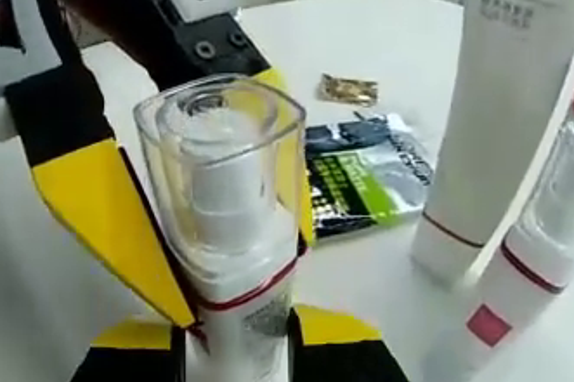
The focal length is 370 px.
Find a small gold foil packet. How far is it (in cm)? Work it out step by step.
Location: (344, 89)
Edges: (320, 86), (377, 95)
Size in the image = √((377 − 320)² + (95 − 86)²) = 58 px
Physical size ≈ 6.2 cm
Depth = focal length × physical size ÷ size in the image = 370 × 6.2 ÷ 58 = 39.6 cm
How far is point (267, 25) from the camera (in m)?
0.602
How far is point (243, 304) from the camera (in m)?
0.082
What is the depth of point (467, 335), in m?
0.104
